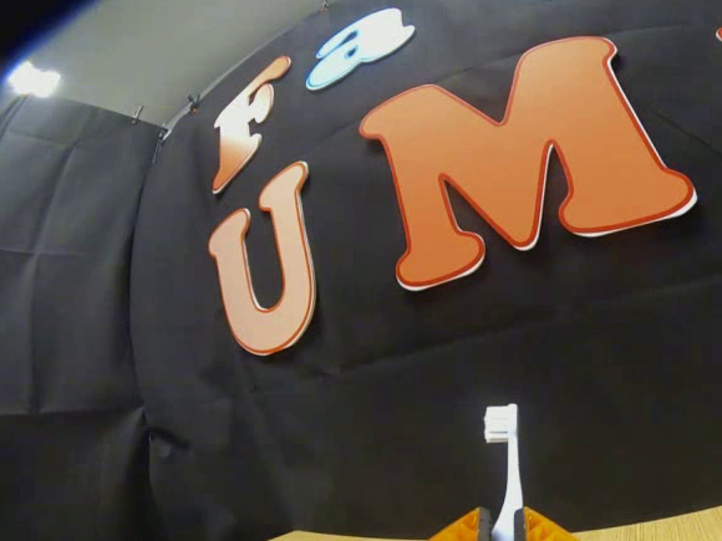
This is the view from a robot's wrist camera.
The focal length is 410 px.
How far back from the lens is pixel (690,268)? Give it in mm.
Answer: 285 millimetres
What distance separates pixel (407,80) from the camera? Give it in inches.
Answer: 20.4 inches
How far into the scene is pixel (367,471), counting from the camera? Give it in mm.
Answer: 494 millimetres
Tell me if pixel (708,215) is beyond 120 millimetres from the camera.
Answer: Yes
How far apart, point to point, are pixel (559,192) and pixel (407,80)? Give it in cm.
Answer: 30.3 centimetres
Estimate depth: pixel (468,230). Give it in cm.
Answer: 42.4 centimetres
